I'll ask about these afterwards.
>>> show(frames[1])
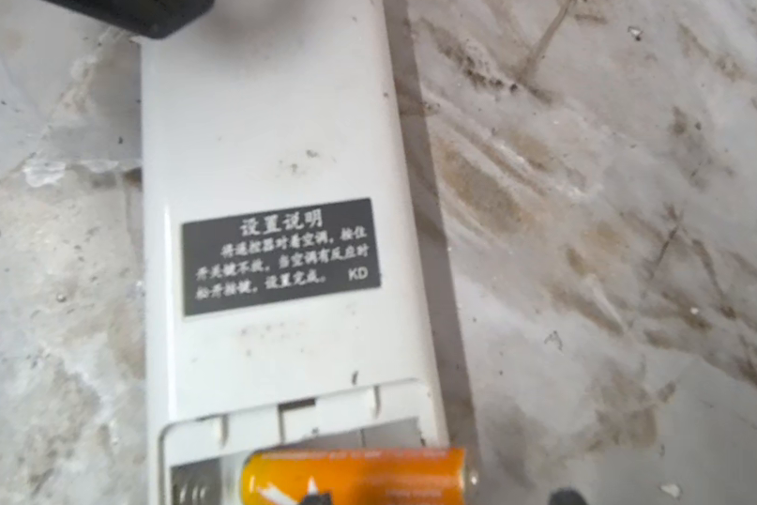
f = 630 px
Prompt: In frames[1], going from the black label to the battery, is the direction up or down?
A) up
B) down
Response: B)

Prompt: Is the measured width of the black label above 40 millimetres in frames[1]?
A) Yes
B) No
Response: B)

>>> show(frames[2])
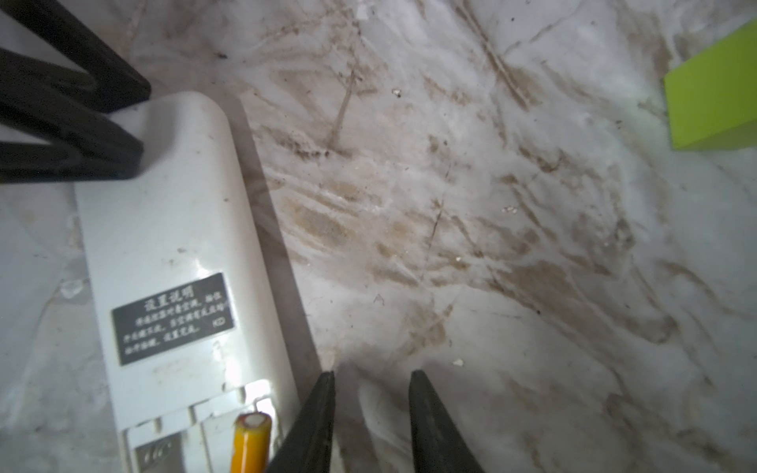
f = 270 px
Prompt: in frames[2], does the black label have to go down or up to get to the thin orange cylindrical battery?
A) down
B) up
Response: A)

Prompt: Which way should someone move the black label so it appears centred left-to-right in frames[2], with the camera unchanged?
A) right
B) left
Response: A)

